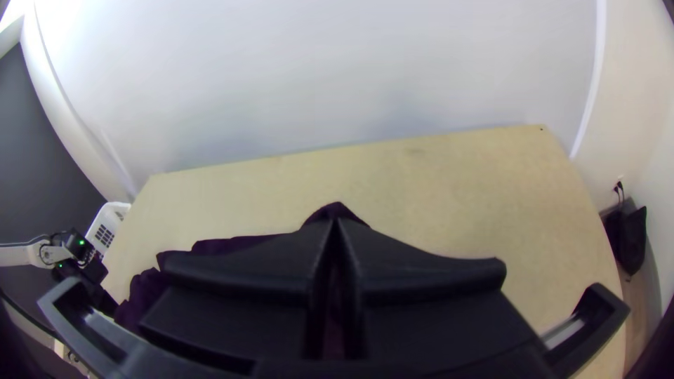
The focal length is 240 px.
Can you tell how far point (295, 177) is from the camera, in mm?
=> 476 millimeters
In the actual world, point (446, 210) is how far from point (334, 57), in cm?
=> 35.3 centimeters
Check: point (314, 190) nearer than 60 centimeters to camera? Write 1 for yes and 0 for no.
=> 1
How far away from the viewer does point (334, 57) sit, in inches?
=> 18.0 inches
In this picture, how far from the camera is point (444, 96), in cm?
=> 47.6 centimeters
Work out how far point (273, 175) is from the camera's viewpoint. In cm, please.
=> 50.0 centimeters
